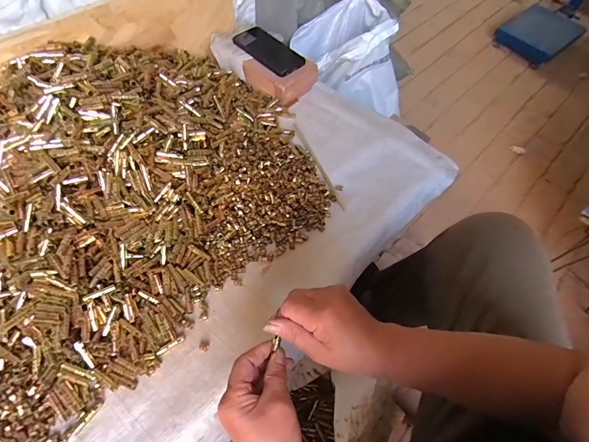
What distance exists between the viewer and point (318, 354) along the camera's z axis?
0.34 meters

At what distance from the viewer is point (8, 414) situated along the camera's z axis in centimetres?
39.2

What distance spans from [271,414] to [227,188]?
1.092 ft

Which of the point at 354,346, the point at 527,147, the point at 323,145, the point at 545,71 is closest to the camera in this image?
the point at 354,346

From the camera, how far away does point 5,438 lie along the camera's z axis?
382mm

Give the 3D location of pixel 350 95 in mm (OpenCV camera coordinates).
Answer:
(153, -342, 907)

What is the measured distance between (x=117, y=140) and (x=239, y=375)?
378mm

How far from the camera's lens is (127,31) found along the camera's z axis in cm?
59.4

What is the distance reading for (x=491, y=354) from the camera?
0.36 m

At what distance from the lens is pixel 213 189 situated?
52.6cm

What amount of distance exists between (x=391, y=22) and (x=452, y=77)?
92.6cm

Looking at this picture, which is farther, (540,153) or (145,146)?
(540,153)

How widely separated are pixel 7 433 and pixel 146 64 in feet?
1.82

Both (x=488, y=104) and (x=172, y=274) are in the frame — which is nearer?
(x=172, y=274)

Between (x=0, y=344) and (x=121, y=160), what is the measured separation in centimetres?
28.0

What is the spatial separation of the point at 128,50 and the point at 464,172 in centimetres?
119.9

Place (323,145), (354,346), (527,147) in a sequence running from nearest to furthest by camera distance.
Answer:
(354,346) → (323,145) → (527,147)

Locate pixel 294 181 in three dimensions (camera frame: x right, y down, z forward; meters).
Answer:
(-0.001, -0.065, 0.543)

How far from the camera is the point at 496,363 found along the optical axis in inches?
13.89

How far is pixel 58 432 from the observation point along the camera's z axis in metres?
0.39

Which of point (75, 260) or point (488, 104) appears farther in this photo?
point (488, 104)

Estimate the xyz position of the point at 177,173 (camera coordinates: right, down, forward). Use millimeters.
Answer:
(-185, -75, 522)

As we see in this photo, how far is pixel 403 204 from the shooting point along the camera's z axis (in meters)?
0.58
